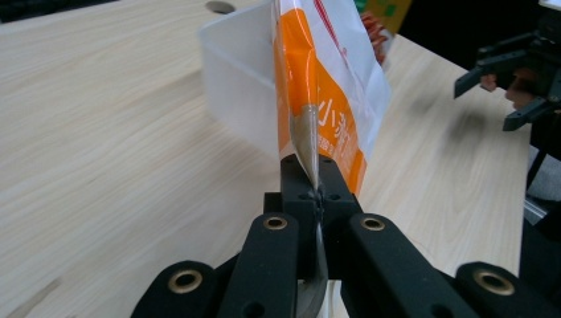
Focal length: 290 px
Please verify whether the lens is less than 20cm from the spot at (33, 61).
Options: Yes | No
No

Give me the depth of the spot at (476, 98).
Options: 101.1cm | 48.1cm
48.1cm

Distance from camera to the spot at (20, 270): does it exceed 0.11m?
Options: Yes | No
Yes

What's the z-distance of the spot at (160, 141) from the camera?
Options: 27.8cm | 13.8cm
27.8cm

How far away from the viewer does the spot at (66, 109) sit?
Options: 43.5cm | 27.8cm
27.8cm

